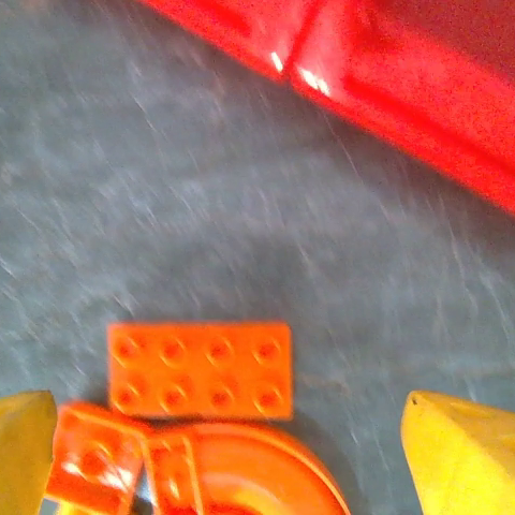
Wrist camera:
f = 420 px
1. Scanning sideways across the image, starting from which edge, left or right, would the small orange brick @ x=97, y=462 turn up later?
Right.
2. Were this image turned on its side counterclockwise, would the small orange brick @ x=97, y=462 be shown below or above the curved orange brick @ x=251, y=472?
Below.
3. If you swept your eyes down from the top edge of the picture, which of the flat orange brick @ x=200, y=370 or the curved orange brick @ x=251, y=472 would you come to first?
The flat orange brick.
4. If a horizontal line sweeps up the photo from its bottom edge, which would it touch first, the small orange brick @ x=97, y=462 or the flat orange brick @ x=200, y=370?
The small orange brick.
